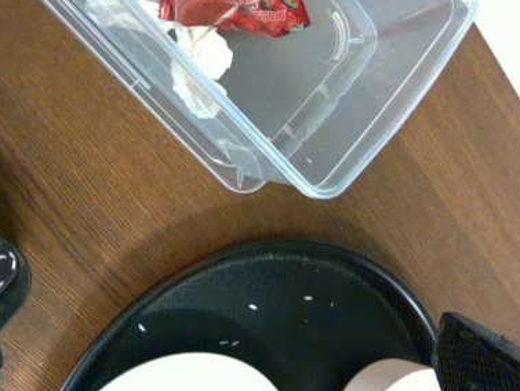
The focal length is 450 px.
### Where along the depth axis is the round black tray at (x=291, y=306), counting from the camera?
Around 35.8 cm.

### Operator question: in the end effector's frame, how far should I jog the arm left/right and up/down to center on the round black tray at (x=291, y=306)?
Go 5.6 cm right and 17.5 cm down.

